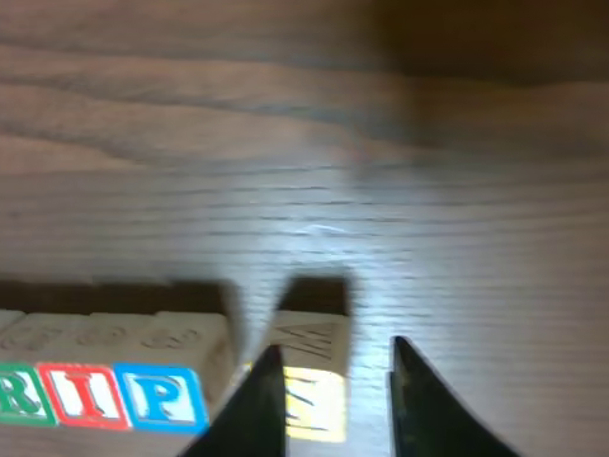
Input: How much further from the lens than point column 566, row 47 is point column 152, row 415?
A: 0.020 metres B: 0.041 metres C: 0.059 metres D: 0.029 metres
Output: B
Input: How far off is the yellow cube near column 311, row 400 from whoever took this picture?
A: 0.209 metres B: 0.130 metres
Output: B
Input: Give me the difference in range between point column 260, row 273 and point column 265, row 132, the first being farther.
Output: 0.021 metres
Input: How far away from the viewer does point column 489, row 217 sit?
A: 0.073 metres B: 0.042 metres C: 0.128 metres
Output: C
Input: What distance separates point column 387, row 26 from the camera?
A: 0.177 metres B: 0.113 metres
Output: B
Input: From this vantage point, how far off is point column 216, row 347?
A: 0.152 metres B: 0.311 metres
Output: A
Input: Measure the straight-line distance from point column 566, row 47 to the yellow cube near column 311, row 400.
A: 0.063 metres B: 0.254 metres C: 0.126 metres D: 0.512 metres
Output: C
